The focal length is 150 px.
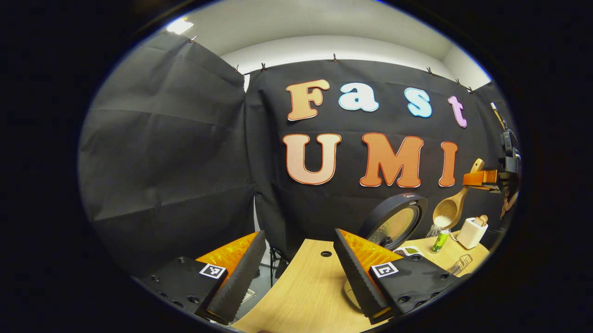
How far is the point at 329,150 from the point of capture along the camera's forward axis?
0.774 metres

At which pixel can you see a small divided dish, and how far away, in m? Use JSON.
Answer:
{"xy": [407, 251], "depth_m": 0.484}

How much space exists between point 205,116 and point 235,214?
627 millimetres

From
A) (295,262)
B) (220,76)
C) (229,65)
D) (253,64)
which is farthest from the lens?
(253,64)

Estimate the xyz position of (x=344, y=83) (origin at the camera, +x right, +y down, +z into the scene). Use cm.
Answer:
(29.8, -60.9, 75.0)

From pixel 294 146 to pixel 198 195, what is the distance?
1.948ft

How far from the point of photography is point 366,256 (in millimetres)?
87

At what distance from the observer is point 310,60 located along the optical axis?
82.4 centimetres

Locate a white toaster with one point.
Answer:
[470,231]

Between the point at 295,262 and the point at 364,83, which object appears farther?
the point at 364,83

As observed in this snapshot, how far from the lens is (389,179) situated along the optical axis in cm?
66.9

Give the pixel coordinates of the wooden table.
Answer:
[305, 291]

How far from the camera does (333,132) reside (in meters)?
0.767

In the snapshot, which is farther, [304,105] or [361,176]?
[304,105]

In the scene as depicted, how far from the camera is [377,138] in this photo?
0.686m

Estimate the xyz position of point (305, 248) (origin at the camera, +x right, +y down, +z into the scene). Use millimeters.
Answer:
(50, 495, 707)

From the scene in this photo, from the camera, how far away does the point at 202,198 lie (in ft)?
1.859

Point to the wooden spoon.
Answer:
(451, 208)

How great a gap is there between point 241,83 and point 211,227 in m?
1.121

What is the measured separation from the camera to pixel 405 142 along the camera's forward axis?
2.078 ft

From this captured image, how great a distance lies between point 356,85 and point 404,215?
2.776 feet

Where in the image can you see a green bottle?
(439, 240)
